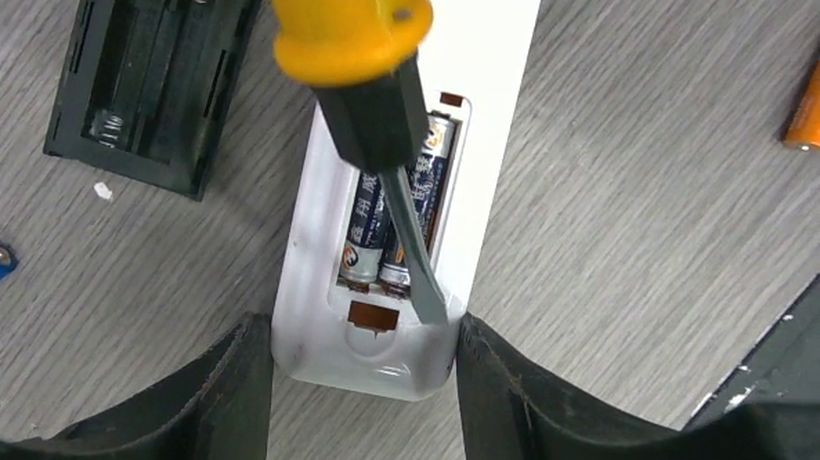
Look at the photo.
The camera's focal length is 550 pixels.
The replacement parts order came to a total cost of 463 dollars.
Operator: How much does the wrist need to advance for the fingertips to be even with the white remote at <501, 96> (millimeters)? Just the number.
Robot: 34
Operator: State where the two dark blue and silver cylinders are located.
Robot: They are in the open compartment of the white device.
Operator: Which way to the white remote at <501, 96> from the tool tip, left or right?
Robot: right
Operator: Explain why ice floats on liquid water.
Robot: Ice floats because it is less dense than liquid water.
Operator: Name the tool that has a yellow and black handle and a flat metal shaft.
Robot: A screwdriver
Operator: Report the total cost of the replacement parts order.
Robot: 463 dollars
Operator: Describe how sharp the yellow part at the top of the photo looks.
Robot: Blurry, out of focus
